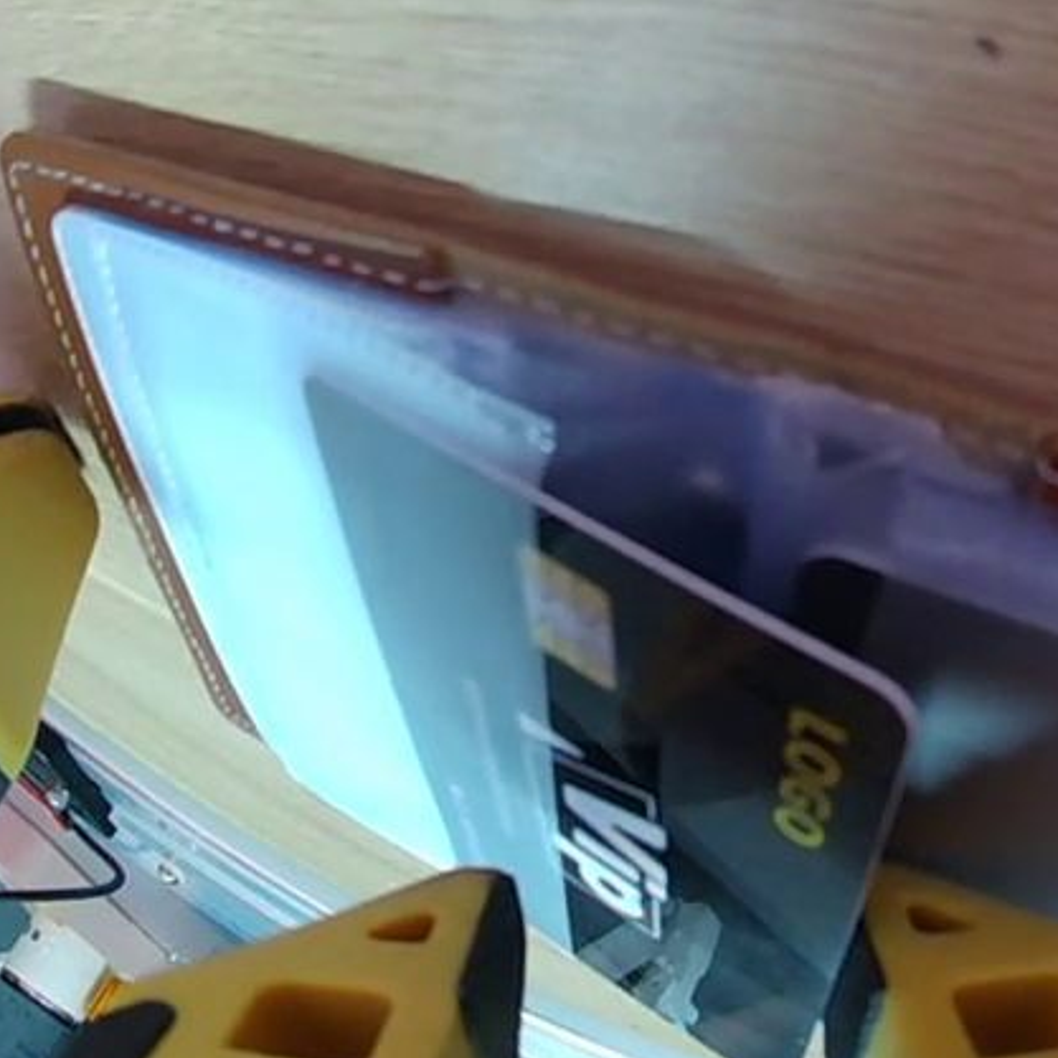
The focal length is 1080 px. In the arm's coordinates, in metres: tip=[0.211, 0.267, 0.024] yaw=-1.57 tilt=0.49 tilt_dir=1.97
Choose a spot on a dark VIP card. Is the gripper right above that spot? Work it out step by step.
Dark VIP card: at (681, 770)
Where the gripper would land: (681, 906)
Error right in the image ≈ -0.002 m
Error up in the image ≈ 0.021 m
Image right, in the arm's axes = (cos(yaw), sin(yaw)) = (cos(-1.57), sin(-1.57)) = (0.001, -1.000)
Image up, in the arm's axes = (-sin(yaw), cos(yaw)) = (1.000, 0.001)
Move = error right · image right + error up · image up = -0.002 · (0.001, -1.000) + 0.021 · (1.000, 0.001) = (0.021, 0.002) m
Target = tip + move = (0.211, 0.267) + (0.021, 0.002) = (0.232, 0.269) m
Length of the move = √(0.021² + 0.002²) = 0.021 m
Lined up (within 0.02 m)? 0.021 ≥ 0.02, so no
